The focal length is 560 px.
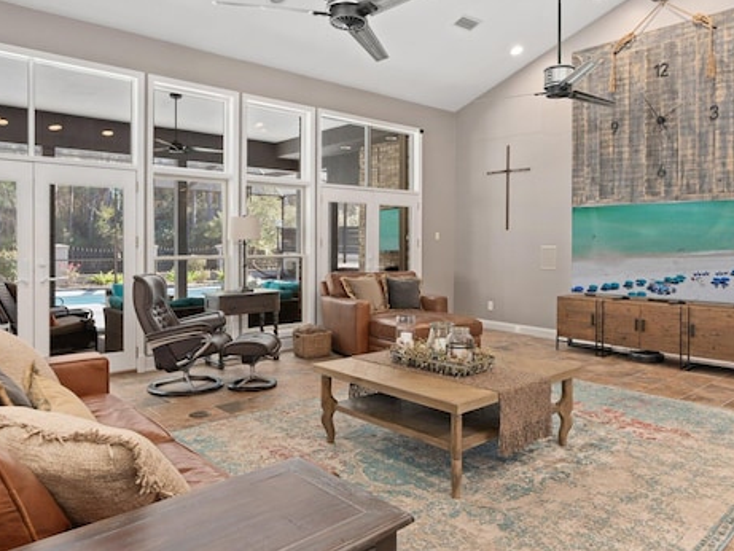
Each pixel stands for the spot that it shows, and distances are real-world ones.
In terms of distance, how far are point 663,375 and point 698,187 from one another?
7.05ft

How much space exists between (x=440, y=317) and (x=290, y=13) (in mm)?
3549

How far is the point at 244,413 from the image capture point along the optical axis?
4.35 metres

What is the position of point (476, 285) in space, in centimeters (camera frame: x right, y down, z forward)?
(170, 15, 855)

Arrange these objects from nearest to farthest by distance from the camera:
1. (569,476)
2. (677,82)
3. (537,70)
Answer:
(569,476) → (677,82) → (537,70)

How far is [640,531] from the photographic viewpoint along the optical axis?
2.54 m

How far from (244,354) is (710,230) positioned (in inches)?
193

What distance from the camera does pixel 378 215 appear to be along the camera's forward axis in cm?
790

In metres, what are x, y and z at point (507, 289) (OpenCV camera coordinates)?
(2.06, 0.19, 8.11)

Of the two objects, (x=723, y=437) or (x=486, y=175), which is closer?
(x=723, y=437)

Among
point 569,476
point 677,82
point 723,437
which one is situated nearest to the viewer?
point 569,476

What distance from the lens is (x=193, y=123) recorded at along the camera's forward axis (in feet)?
20.2

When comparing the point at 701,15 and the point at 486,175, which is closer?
the point at 701,15

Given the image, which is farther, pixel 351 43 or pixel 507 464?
pixel 351 43

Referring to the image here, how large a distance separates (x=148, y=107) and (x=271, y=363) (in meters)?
2.93

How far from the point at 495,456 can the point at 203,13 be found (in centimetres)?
483

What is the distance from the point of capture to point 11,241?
511 cm

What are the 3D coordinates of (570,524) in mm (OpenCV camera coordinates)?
(947, 1152, 2601)

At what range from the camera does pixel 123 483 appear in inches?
50.7

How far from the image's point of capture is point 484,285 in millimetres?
8428

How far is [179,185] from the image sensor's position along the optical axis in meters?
6.05

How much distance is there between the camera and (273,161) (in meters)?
6.79

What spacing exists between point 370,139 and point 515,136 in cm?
210
